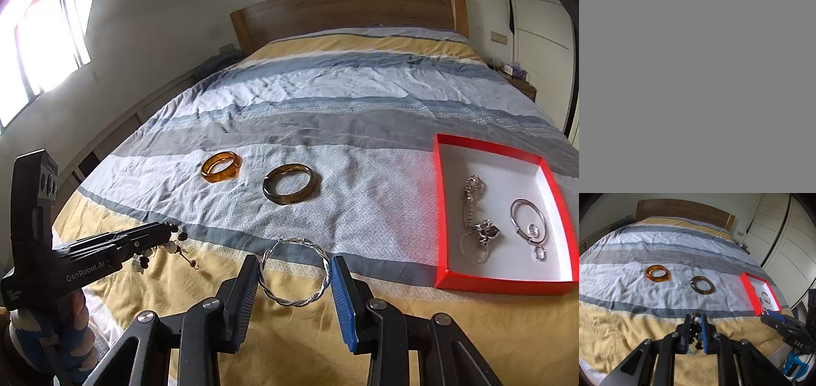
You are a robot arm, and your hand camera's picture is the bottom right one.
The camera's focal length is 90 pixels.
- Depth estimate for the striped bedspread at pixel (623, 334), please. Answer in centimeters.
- 13.1 centimeters
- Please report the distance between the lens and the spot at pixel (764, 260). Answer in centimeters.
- 122.0 centimeters
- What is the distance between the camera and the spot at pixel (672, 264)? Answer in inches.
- 12.4 inches
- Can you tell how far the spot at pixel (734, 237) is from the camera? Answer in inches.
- 64.4 inches
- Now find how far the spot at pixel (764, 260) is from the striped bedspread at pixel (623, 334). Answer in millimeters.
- 1875 millimeters
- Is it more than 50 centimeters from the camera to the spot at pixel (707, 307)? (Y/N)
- N
